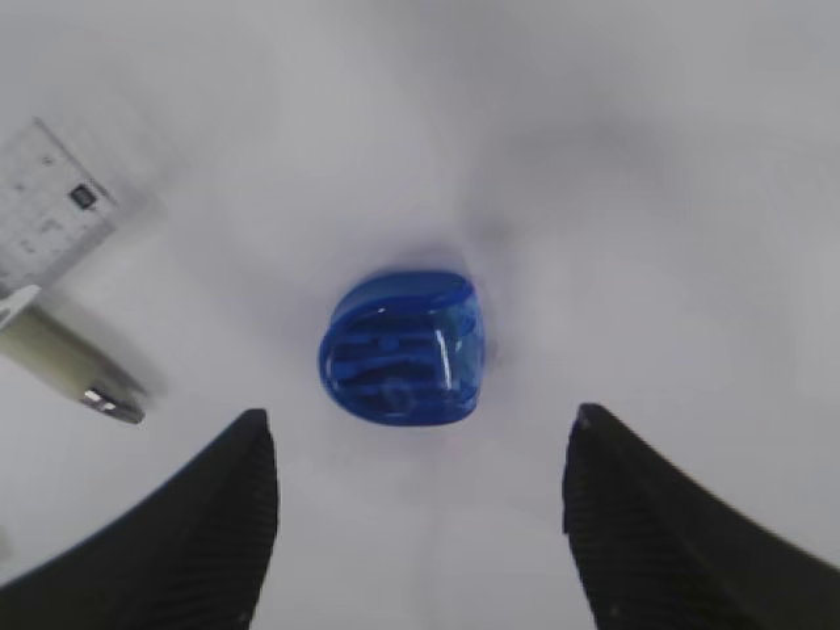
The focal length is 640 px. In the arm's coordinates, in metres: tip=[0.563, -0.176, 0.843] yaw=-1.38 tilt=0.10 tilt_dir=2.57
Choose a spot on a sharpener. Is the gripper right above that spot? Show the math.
Sharpener: pixel (400, 347)
Where the gripper would land: (425, 326)
Offset right in the image ≈ -0.006 m
Offset up in the image ≈ -0.006 m
Image right, in the arm's axes = (cos(yaw), sin(yaw)) = (cos(-1.38), sin(-1.38)) = (0.190, -0.982)
Image up, in the arm's axes = (-sin(yaw), cos(yaw)) = (0.982, 0.190)
Move = offset right · image right + offset up · image up = -0.006 · (0.190, -0.982) + (-0.006) · (0.982, 0.190) = (-0.007, 0.005) m
New position = tip + move = (0.563, -0.176) + (-0.007, 0.005) = (0.556, -0.171) m
Distance to move = √((-0.007)² + 0.005²) = 0.009 m
Lined up (within 0.02 m)? 0.009 < 0.02, so yes
